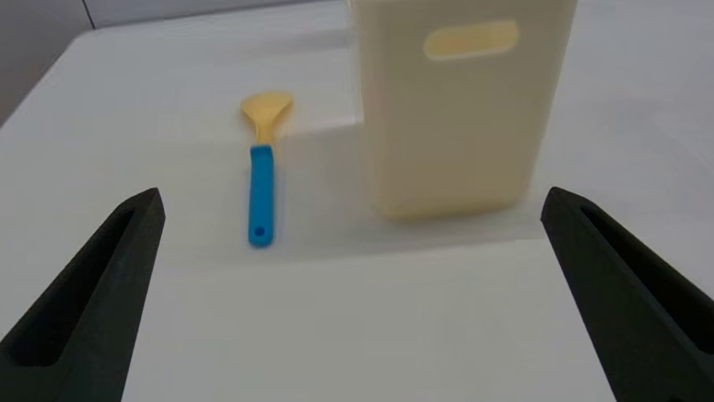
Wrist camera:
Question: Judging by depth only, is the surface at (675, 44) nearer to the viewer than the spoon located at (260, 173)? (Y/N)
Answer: N

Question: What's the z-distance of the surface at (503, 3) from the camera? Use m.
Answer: 0.22m

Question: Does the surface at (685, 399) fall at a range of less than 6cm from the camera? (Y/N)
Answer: N

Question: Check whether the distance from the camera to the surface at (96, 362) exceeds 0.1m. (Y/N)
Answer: N

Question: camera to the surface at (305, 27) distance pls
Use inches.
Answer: 21in

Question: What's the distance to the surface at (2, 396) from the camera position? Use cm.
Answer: 6cm

